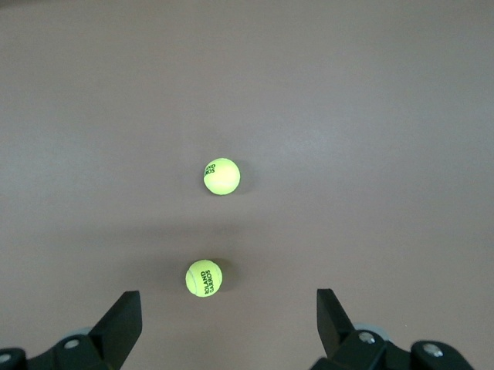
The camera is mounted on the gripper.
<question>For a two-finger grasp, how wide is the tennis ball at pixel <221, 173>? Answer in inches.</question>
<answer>~2.6 inches</answer>
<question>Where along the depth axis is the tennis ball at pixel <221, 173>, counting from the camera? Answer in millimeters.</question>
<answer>~531 millimeters</answer>
